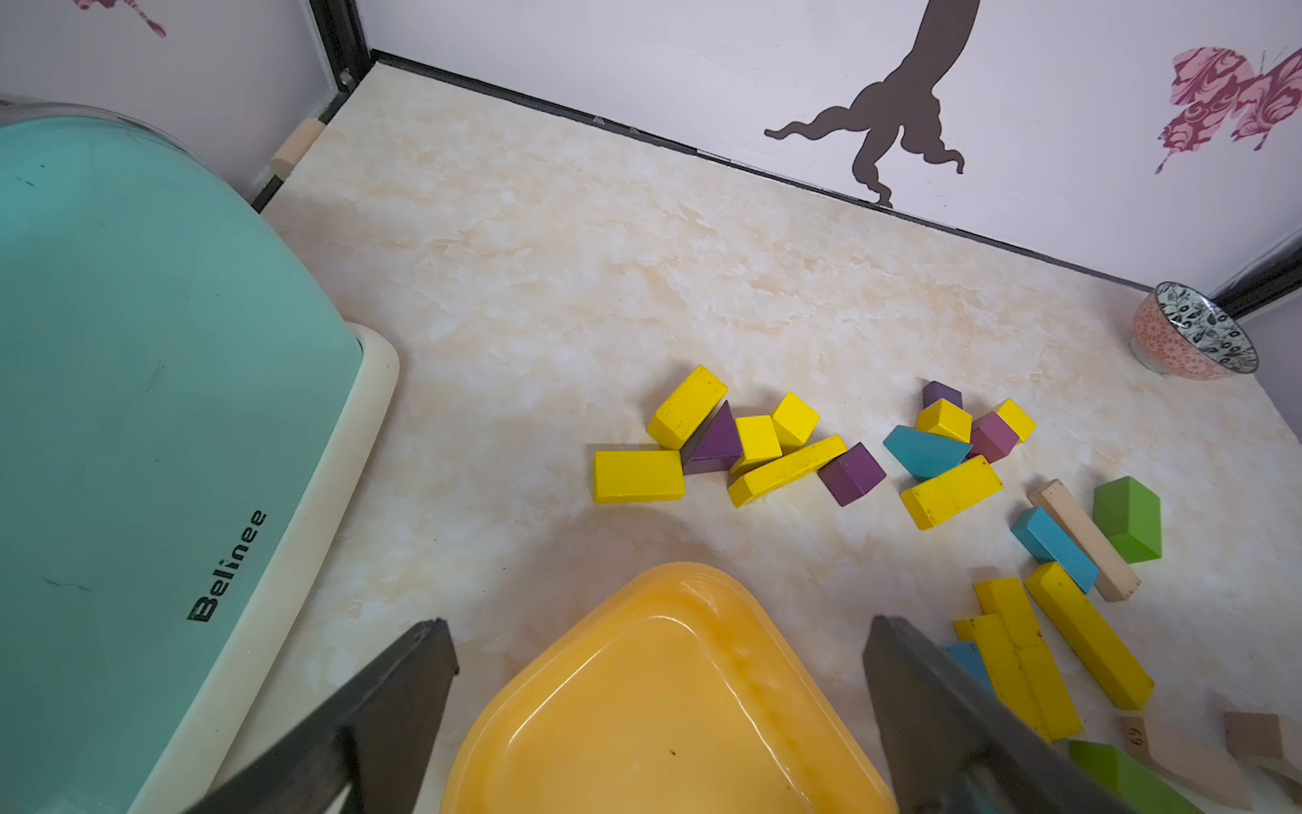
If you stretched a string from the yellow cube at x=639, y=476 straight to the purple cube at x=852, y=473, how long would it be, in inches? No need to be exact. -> roughly 6in
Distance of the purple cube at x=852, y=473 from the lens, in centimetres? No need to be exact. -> The depth is 33cm.
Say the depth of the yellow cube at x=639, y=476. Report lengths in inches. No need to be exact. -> Roughly 12in.
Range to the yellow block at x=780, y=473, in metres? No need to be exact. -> Roughly 0.32m.
